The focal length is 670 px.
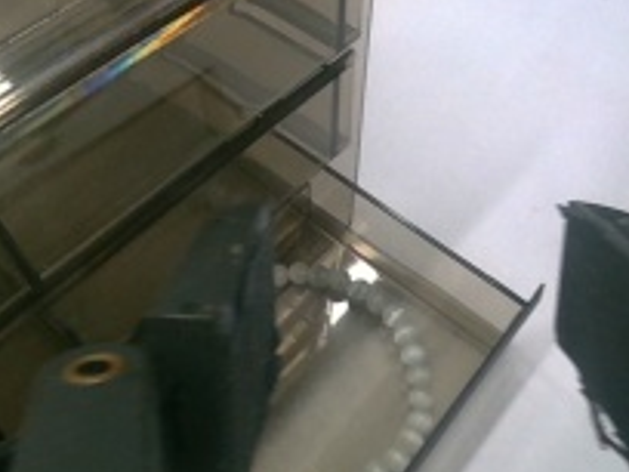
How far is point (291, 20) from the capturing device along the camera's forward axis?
0.393ft

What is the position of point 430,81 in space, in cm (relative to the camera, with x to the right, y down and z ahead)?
(4.1, -5.5, 23.6)

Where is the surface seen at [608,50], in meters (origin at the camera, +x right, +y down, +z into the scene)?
(0.111, -0.070, 0.246)

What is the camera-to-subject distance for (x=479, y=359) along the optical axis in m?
0.173

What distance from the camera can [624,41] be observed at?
0.816ft

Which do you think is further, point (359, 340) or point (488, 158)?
point (488, 158)

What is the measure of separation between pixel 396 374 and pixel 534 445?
0.126 feet

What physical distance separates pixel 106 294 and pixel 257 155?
40 mm

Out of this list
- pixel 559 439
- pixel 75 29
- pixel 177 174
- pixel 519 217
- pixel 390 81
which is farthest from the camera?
pixel 390 81

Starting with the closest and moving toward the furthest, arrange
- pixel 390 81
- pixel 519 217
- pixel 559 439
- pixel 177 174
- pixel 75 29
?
pixel 75 29, pixel 177 174, pixel 559 439, pixel 519 217, pixel 390 81

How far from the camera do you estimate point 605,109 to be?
0.228 meters

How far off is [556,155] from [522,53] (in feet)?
0.164

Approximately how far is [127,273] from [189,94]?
1.39 inches

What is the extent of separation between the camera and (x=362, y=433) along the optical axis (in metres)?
0.162

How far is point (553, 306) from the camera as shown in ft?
0.604

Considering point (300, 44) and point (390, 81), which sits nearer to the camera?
point (300, 44)

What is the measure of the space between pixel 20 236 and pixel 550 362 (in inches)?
5.29

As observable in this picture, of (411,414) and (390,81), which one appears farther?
(390,81)

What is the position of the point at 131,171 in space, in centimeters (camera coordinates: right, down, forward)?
(-2.9, -1.0, 10.9)

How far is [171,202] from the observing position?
0.122 meters

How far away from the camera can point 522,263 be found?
0.192 m

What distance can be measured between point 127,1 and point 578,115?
177mm

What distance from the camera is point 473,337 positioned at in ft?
0.580
